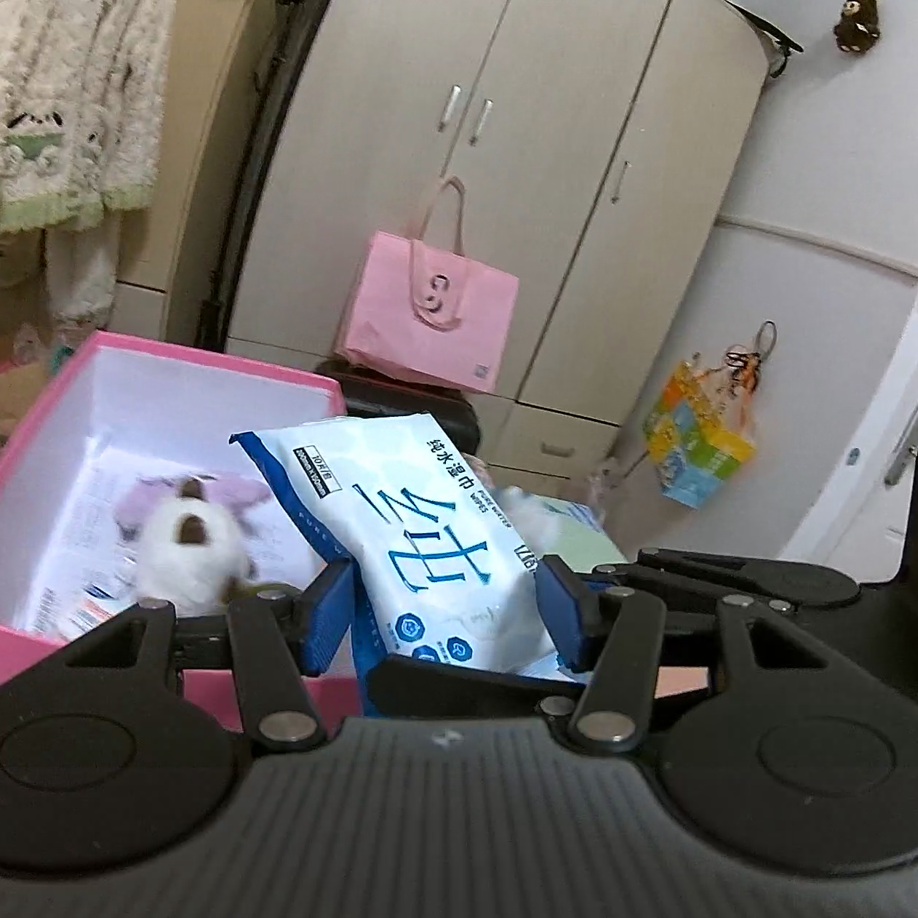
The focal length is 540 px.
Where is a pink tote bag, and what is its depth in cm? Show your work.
Position in the image: (427, 316)
Edges: (367, 257), (513, 308)
Apparent size = sqrt((513 - 367)^2 + (308 - 257)^2) = 155 px
Real size: about 31.5 cm
Depth = focal length * real size / apparent size = 540 * 31.5 / 155 = 109.7 cm
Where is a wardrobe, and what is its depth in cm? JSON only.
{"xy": [588, 119], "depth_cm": 101.2}
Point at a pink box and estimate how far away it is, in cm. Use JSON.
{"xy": [172, 401], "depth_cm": 40.1}
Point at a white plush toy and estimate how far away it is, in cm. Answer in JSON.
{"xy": [192, 550], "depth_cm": 27.7}
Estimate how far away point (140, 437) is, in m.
0.408
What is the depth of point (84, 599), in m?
0.255
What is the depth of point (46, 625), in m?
0.245
